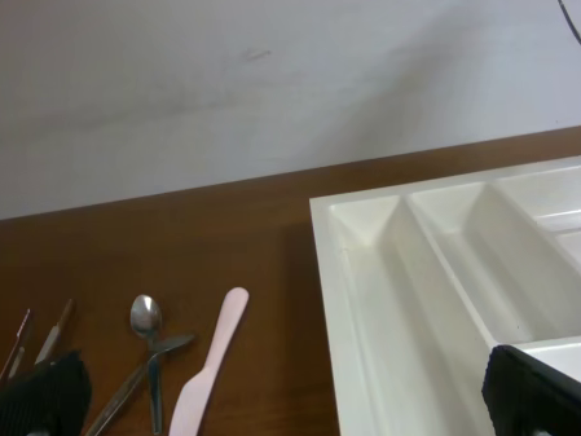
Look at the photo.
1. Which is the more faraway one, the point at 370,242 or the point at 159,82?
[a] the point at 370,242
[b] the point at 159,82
b
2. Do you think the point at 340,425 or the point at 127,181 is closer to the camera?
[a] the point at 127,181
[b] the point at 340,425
b
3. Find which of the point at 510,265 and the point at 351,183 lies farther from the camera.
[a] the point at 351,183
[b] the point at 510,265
a
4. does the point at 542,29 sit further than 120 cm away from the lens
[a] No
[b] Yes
a
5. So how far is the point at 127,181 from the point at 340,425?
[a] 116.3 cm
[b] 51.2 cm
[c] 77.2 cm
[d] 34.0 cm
b
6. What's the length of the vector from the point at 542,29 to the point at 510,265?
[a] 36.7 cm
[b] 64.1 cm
a
